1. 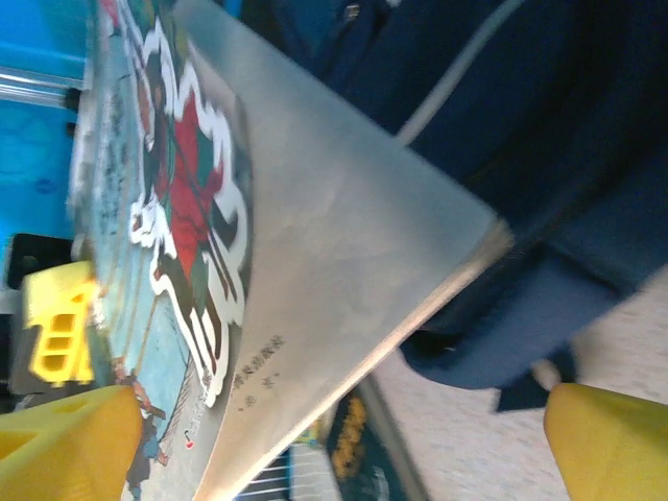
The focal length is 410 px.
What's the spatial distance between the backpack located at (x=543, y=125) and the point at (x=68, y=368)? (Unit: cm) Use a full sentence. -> The Euclidean distance from the backpack located at (x=543, y=125) to the point at (x=68, y=368) measures 25.6 centimetres.
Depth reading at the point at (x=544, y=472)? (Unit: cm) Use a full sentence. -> The point at (x=544, y=472) appears at a camera distance of 22.7 centimetres.
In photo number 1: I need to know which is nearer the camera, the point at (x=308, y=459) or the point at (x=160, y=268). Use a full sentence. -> When the point at (x=308, y=459) and the point at (x=160, y=268) are compared by distance to the camera, the closer is the point at (x=160, y=268).
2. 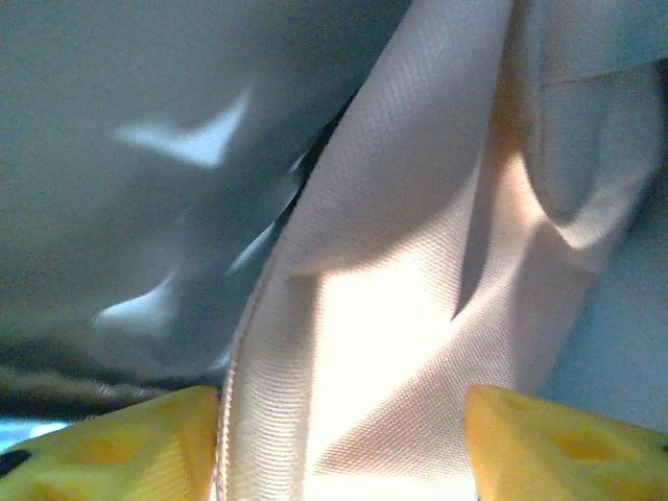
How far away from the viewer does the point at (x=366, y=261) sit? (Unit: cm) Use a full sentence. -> As far as I can tell, the point at (x=366, y=261) is 8.8 centimetres from the camera.
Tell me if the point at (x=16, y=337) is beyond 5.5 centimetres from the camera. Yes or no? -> Yes.
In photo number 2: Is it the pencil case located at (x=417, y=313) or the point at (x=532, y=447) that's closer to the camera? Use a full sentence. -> In the comparison between the pencil case located at (x=417, y=313) and the point at (x=532, y=447), the closer to the camera is the point at (x=532, y=447).
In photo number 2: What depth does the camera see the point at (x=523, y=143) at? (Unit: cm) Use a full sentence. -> Measured from the camera, the point at (x=523, y=143) is 11.2 centimetres away.
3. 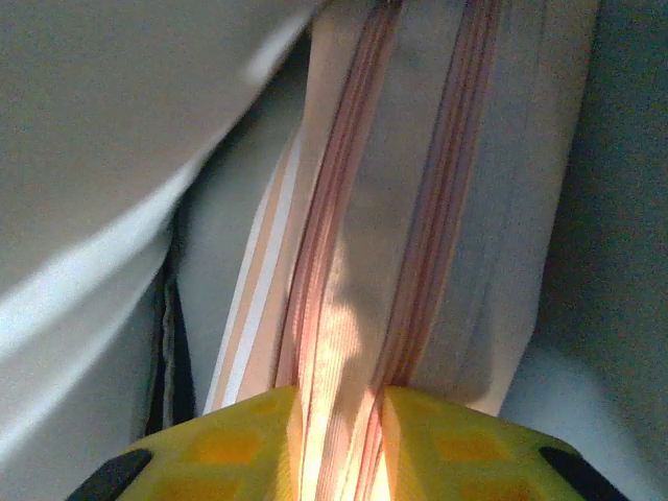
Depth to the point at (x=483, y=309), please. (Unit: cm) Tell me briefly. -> The point at (x=483, y=309) sits 8.7 centimetres from the camera.
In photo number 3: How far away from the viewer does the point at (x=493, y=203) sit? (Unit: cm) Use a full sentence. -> Looking through the camera, the point at (x=493, y=203) is about 8.5 centimetres away.
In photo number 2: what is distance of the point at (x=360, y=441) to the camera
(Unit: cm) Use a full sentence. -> Looking through the camera, the point at (x=360, y=441) is about 10.1 centimetres away.
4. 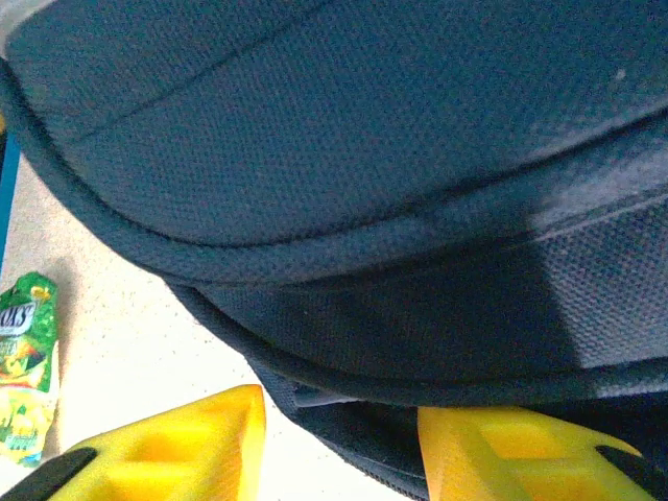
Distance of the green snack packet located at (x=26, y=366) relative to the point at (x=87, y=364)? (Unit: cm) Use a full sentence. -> Measured in 3D, the distance from the point at (x=87, y=364) to the green snack packet located at (x=26, y=366) is 5.1 centimetres.
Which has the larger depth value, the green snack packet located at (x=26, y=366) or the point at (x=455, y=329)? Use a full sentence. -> Between the green snack packet located at (x=26, y=366) and the point at (x=455, y=329), the object deeper in the scene is the green snack packet located at (x=26, y=366).
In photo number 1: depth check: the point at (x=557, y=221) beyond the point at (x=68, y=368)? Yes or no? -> No.
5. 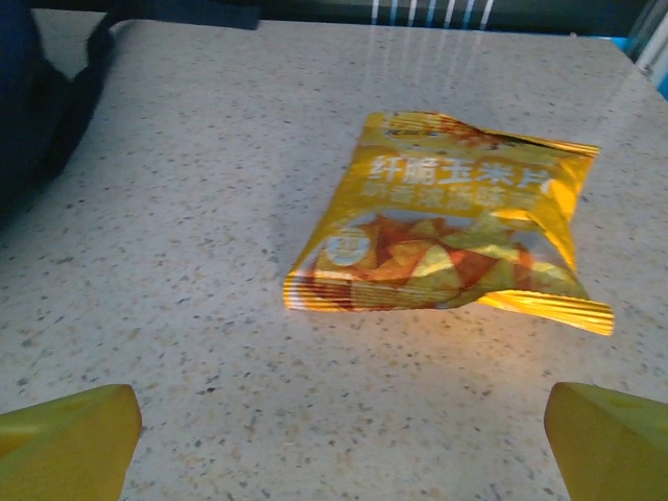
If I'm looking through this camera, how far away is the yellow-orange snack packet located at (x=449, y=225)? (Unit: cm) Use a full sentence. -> The picture puts the yellow-orange snack packet located at (x=449, y=225) at a depth of 18.7 centimetres.
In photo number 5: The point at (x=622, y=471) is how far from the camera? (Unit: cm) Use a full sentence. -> From where the picture was taken, the point at (x=622, y=471) is about 7.0 centimetres away.
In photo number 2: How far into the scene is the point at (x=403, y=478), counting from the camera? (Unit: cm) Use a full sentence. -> The point at (x=403, y=478) has a depth from the camera of 10.7 centimetres.
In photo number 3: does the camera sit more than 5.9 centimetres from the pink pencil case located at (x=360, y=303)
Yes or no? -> Yes.
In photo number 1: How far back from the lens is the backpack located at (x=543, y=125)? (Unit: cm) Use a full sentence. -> The camera depth at the backpack located at (x=543, y=125) is 17.2 centimetres.
